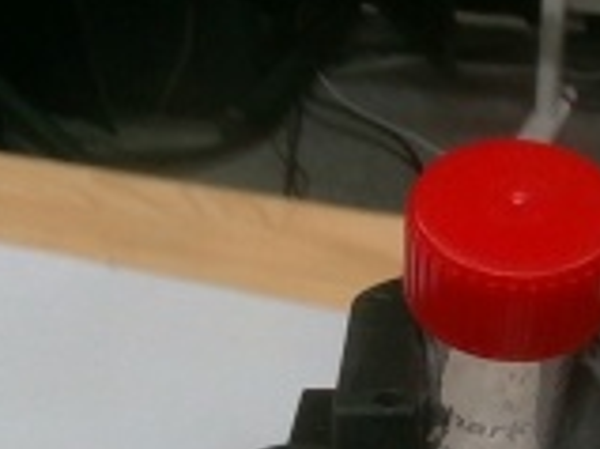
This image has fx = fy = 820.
The distance from the camera to the upright red-capped tube @ (511, 307) is 62mm.
The segment joining the point at (401, 352) and the point at (583, 141) has a length of 1641mm.
The camera sees the point at (549, 167) at a depth of 69mm.
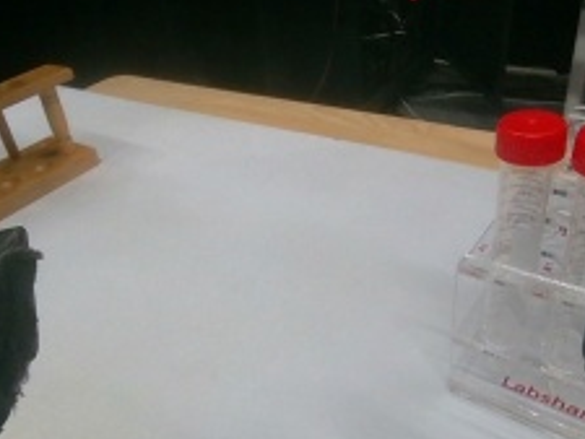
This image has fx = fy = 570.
The distance from the camera to the point at (383, 159) is 437mm.
The segment joining the point at (344, 58) and the point at (383, 159) has a length of 1279mm.
The camera sees the point at (237, 362) at a depth of 279mm.
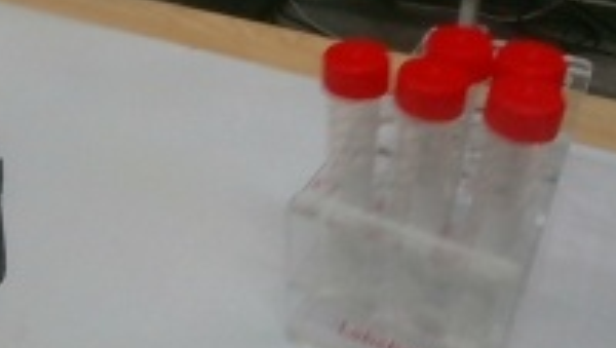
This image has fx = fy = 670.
The distance from the camera to the point at (47, 87) is 422mm.
The segment joining the point at (192, 204) and the point at (47, 87) has a length of 156mm.
The camera sees the point at (574, 183) at a depth of 363mm.
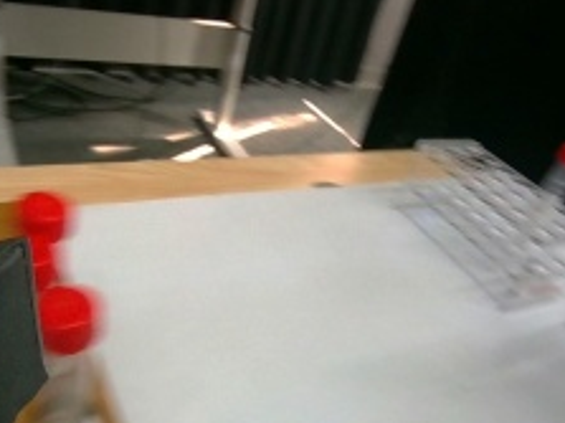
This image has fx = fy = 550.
The distance from the camera to the point at (497, 170) is 520mm.
The segment joining the point at (206, 89) and the point at (274, 56) has a length of 375mm.
The camera sees the point at (269, 49) at a depth of 2479mm.
